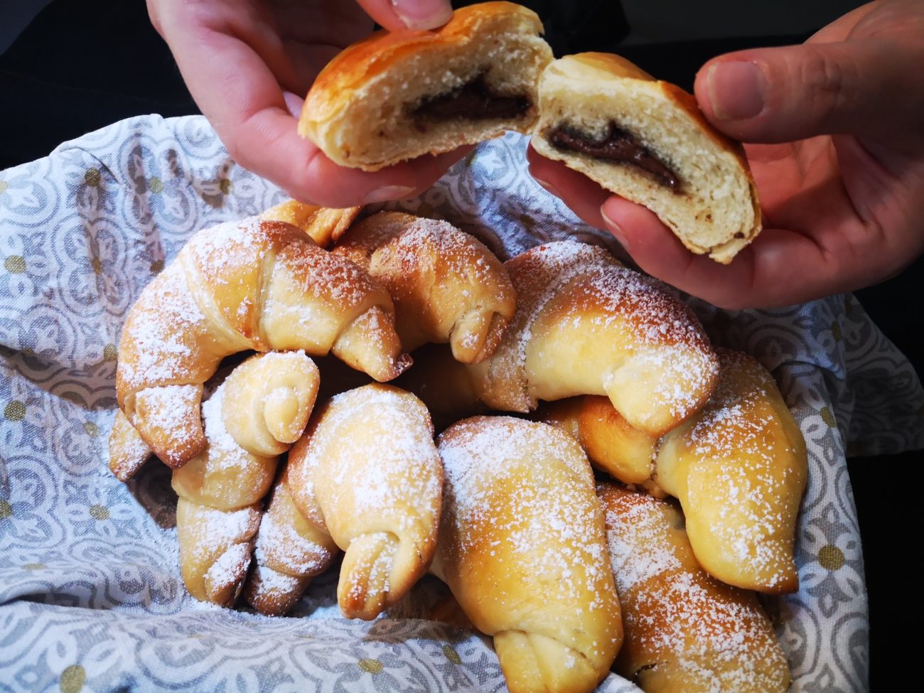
In reality, the crescent-shaped roll at <244, 318> is 1.5 inches wide.
To fit around the torn pastry half at <649, 148>, the fingers should spread 1.3 inches.
In the real world, the longest dimension of the torn pastry half at <649, 148> is about 2.8 inches.
The distance from the camera to the crescent-shaped roll at <244, 318> is 11.9 inches.
The depth of the torn pastry half at <649, 148> is 10.8 inches.
Measured across, the croissant at <588, 344> comes to 1.8 inches.
